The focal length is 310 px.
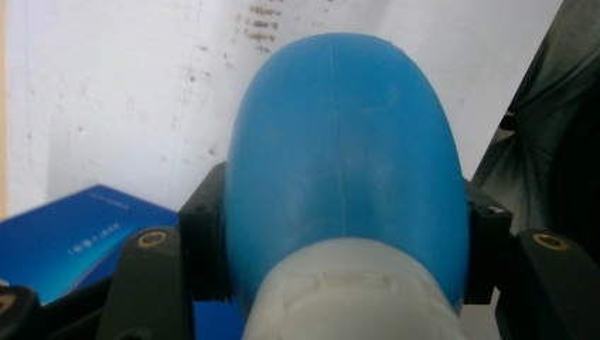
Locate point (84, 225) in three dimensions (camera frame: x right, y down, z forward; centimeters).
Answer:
(-20.0, 5.2, 28.3)

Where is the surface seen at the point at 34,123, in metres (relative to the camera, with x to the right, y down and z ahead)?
(-0.303, -0.052, 0.348)

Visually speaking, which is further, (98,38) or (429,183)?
(98,38)

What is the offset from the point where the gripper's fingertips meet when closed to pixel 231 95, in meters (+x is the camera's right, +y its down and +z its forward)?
(-0.078, -0.081, 0.194)

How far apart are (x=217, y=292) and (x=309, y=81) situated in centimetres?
6.0

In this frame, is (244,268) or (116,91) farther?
(116,91)

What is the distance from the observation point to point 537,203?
398 mm

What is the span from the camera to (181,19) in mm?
292

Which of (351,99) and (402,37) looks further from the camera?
(402,37)

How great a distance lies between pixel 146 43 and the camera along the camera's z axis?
303mm

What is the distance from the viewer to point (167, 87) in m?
0.313

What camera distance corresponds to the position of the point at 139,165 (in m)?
0.344

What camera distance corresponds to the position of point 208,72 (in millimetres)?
303

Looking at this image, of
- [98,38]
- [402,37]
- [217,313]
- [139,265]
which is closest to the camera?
[139,265]

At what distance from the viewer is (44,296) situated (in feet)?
0.674

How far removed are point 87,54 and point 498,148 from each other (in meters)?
0.554

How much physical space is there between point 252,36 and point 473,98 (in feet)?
0.692

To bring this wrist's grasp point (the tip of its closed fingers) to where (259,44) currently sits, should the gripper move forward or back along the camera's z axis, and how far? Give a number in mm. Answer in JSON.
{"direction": "forward", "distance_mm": 176}

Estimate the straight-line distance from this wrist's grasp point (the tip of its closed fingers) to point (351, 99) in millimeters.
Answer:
44

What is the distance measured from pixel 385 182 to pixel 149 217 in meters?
0.319

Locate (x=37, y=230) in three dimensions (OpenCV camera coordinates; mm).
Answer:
(-224, 52, 260)

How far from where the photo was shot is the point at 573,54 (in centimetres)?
35.0

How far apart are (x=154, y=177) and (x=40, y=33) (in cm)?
18.7

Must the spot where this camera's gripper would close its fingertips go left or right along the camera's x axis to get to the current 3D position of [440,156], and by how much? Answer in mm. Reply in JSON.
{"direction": "right", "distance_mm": 24}

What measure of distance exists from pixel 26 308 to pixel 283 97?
66mm

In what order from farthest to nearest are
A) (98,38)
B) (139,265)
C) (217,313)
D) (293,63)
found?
(98,38) → (217,313) → (293,63) → (139,265)

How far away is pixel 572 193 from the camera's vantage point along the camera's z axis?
34.9cm
